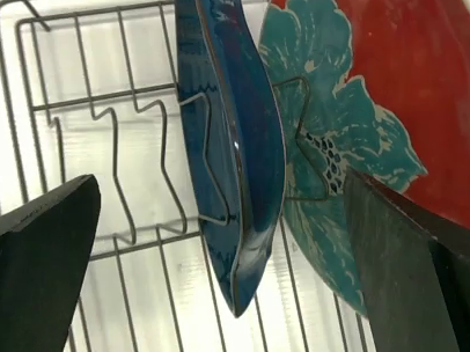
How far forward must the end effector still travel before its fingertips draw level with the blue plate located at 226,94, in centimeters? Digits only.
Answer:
5.7
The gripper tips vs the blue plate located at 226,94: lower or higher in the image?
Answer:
lower
